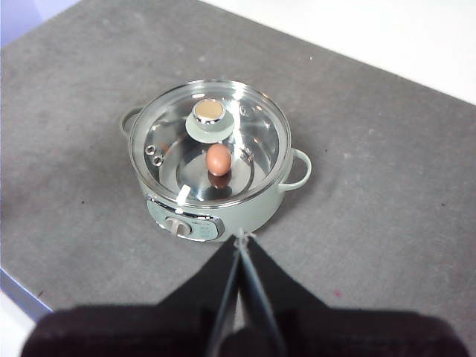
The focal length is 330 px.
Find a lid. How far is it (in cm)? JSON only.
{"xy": [201, 114], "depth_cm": 44.7}
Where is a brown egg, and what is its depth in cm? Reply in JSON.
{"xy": [219, 155], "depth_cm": 52.9}
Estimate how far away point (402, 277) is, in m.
0.522
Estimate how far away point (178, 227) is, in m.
0.469
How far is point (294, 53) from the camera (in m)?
0.803
